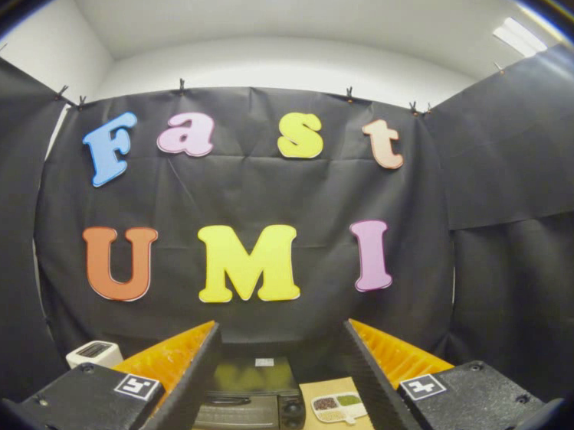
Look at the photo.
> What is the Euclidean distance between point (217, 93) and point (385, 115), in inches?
Approx. 32.6 inches.
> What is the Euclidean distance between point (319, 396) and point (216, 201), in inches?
Approx. 33.3 inches.
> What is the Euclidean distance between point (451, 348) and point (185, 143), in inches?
Approx. 61.3 inches.
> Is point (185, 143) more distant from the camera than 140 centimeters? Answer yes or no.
No.
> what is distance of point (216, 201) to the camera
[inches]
Approx. 33.5 inches.
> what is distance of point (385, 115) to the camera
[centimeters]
Approx. 109.4 centimeters.
